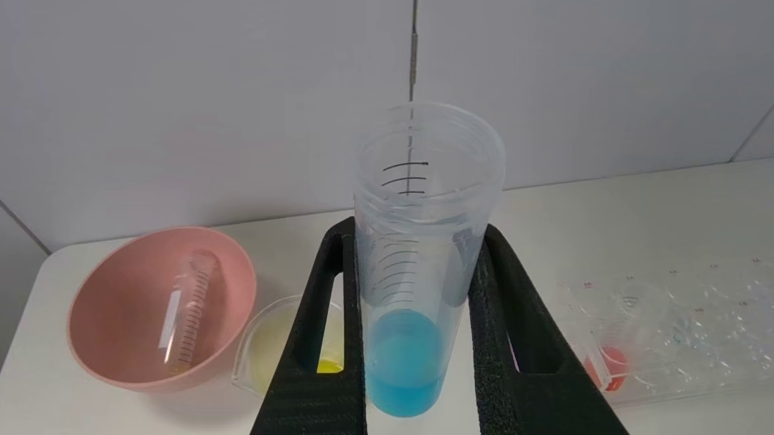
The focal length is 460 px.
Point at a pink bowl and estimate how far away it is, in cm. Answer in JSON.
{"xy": [117, 310], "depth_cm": 39.9}
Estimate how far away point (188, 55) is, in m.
0.351
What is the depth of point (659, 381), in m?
0.383
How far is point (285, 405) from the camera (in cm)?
7.4
